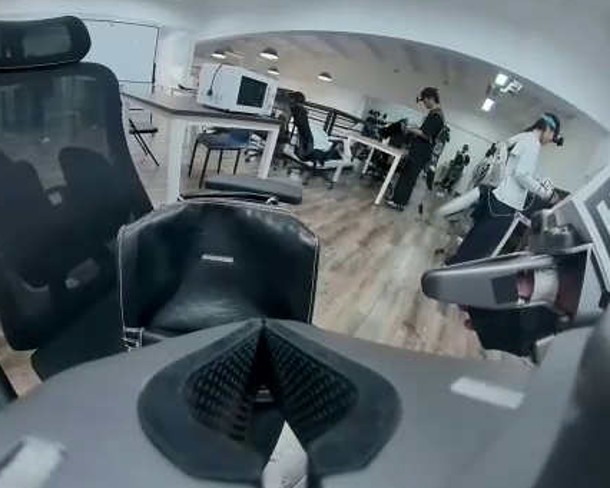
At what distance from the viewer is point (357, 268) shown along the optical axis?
5.126 feet

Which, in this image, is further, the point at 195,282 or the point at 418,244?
the point at 418,244

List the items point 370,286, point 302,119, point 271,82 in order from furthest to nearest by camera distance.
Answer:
point 302,119, point 370,286, point 271,82

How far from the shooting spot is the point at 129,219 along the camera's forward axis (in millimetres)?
441

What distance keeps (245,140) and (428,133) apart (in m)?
2.204

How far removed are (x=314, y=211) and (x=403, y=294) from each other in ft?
3.528

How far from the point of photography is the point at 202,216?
200 millimetres

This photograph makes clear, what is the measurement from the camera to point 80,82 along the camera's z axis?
0.246m

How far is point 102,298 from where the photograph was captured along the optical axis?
0.368 metres

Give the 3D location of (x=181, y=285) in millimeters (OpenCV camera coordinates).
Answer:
(-131, 48, 207)

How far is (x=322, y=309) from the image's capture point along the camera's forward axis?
114.9 centimetres

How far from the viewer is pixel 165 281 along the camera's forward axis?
20.1cm

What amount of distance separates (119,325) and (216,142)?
170.2cm

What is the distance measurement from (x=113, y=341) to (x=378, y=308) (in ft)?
4.234

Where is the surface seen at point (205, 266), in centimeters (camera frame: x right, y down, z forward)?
(-10.7, 2.7, 21.8)

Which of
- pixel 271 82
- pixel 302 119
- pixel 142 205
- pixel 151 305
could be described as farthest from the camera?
pixel 302 119

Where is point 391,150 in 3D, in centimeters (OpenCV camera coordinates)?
(112.6, -113.9, 256.3)

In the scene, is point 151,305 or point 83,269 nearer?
point 151,305

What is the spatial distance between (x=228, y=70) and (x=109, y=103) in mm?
763

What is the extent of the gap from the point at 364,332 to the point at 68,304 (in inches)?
47.13

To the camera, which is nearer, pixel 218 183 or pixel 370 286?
pixel 218 183

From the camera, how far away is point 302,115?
2.158 m

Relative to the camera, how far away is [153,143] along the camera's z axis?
89.81 inches
